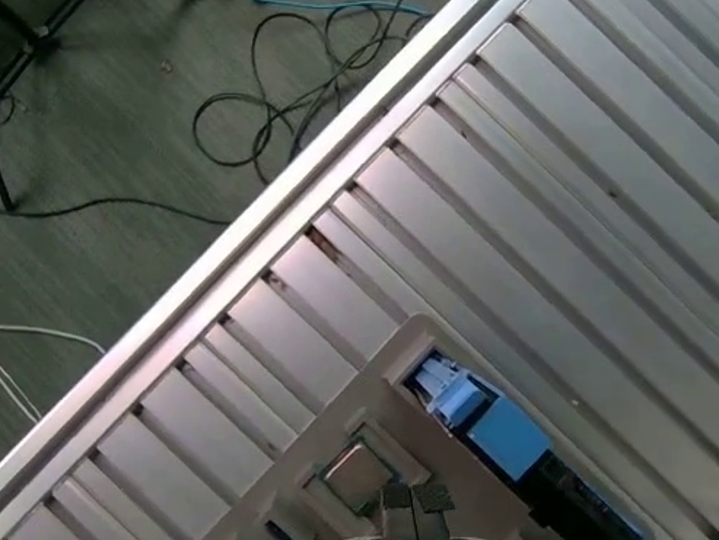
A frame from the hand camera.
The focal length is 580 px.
How far is the spot at (308, 6) from me, looking through this camera?
a) 1.26 m
b) 8.85 m
c) 2.41 m
d) 4.62 m
a) 1.26 m
Depth of the spot at (295, 232) from the viewer?
a) 2.62 m
b) 1.38 m
c) 0.73 m
d) 0.38 m
d) 0.38 m
How far away from the viewer does the spot at (16, 165) sit?
a) 1.23 m
b) 0.76 m
a) 1.23 m
